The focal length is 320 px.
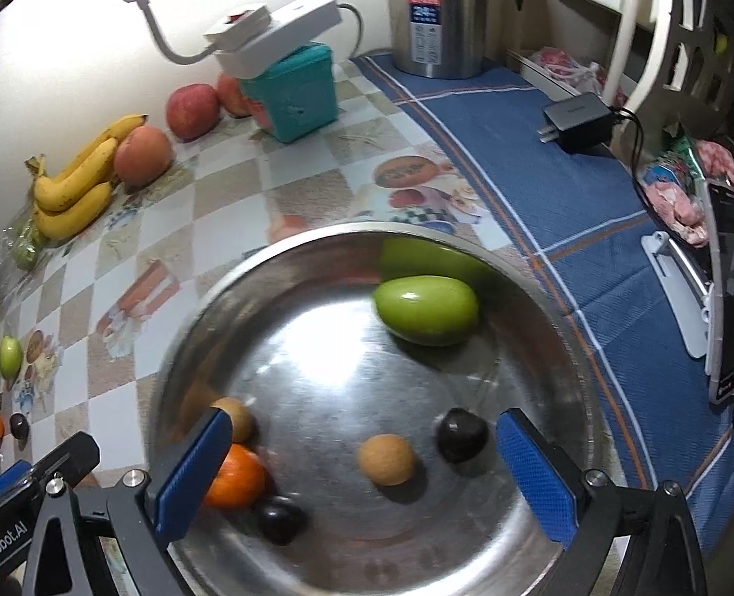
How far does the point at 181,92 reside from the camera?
0.28 meters

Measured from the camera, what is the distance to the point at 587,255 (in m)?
0.20

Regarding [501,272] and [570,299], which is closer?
[501,272]

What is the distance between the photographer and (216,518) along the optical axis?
0.436 feet

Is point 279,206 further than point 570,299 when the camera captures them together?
Yes

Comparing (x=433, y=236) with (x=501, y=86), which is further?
(x=501, y=86)

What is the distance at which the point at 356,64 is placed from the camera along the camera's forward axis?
37.1 cm

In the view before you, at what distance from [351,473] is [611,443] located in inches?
6.21

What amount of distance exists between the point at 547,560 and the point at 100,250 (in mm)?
445

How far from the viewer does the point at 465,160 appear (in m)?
0.25

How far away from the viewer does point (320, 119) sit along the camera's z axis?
0.915 feet

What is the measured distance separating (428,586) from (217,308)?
0.645 ft

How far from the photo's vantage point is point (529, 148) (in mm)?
254

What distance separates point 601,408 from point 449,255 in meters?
0.13

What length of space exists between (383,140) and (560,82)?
0.33 m

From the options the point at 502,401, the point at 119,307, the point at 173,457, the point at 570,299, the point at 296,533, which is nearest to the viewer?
the point at 173,457

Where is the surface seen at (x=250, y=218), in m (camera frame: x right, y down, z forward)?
(-0.092, -0.064, 0.236)

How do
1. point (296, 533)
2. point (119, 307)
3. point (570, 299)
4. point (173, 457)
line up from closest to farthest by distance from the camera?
point (173, 457) → point (296, 533) → point (570, 299) → point (119, 307)

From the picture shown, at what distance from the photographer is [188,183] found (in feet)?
0.90

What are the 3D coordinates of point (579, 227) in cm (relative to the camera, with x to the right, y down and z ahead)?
(16.7, -5.9, 20.8)

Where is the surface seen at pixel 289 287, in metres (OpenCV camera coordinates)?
(-0.046, -0.007, 0.188)

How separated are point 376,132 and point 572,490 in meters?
0.30

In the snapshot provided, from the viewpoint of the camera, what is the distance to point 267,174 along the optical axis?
262mm
